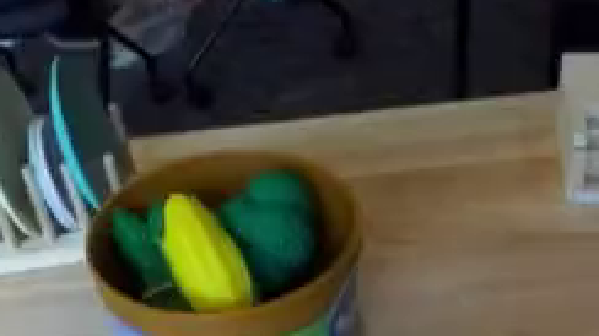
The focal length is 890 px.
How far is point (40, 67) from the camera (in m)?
2.78
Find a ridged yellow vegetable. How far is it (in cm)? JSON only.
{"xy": [204, 258], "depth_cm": 43.2}
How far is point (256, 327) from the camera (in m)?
0.40
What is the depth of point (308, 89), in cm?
253.9
